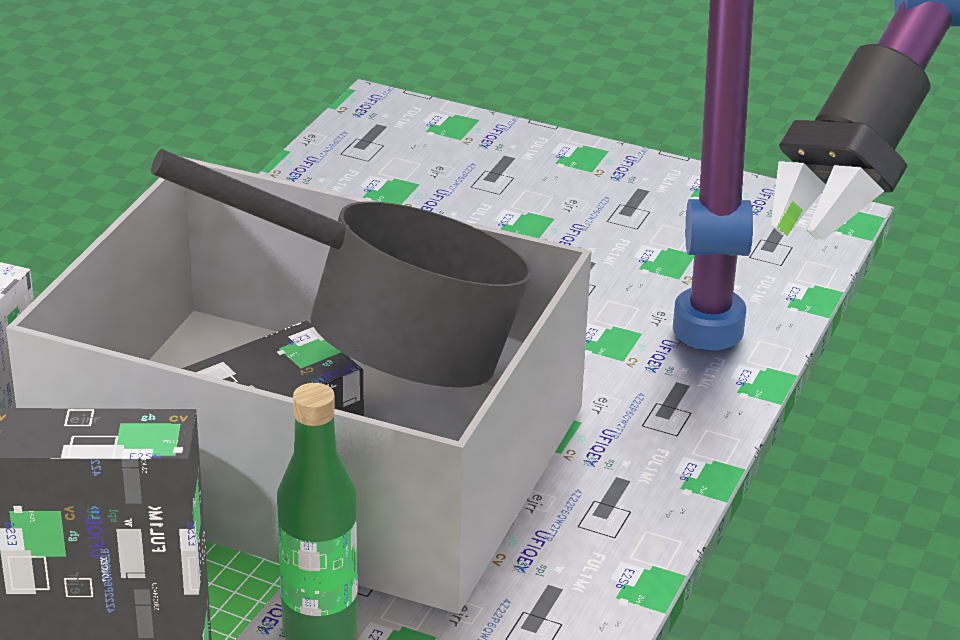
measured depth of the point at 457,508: 1.64 m
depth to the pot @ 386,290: 1.72 m
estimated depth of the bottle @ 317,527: 1.59 m
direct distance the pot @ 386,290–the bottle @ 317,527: 0.23 m
